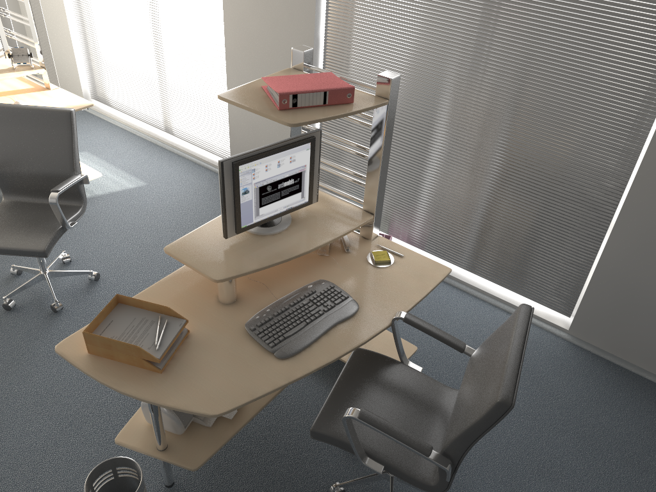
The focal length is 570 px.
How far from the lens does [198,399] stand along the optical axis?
2.02 m

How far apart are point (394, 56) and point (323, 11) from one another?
1.85ft

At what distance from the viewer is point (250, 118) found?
4.24 meters

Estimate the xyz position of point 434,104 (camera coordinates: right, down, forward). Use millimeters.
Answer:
(622, -828, 3331)

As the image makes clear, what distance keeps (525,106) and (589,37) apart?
1.48 ft

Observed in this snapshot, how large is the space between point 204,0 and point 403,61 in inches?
65.4

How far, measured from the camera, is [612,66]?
267cm

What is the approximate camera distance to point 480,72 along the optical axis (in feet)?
10.1

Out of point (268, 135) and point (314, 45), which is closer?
point (314, 45)

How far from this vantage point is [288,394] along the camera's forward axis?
296cm

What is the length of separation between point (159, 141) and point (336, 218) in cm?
294

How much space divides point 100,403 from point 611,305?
9.09 ft

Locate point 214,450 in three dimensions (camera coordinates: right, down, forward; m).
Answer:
(-0.47, 0.85, 2.36)

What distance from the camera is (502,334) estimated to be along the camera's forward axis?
2.05 meters

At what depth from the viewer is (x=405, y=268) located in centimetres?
268

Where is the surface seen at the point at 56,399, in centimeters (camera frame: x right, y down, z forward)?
(-136, 77, 285)

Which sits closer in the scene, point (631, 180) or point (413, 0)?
point (631, 180)

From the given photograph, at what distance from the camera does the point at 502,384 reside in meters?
1.75

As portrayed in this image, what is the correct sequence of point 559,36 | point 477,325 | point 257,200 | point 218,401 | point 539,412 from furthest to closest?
point 477,325, point 539,412, point 559,36, point 257,200, point 218,401

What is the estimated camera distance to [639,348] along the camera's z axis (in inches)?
125

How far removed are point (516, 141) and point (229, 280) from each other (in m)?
1.79

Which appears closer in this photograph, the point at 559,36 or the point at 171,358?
the point at 171,358

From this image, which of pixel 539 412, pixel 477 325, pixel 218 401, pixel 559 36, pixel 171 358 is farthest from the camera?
pixel 477 325
